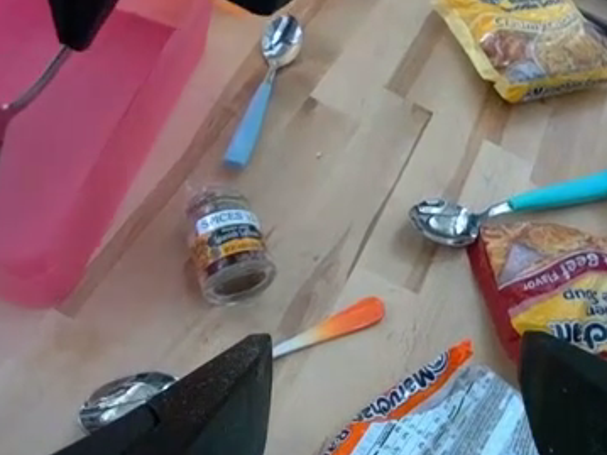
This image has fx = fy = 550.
What's the overall length of the spice jar?
[a] 64 mm
[b] 131 mm
Answer: [a] 64 mm
Measure the spice jar at pixel [229, 252] to the packet at pixel [570, 285], straight line.
[a] 95 mm
[b] 198 mm
Answer: [b] 198 mm
Find the true width of the spice jar.
[a] 87 mm
[b] 131 mm
[c] 38 mm
[d] 58 mm
Answer: [c] 38 mm
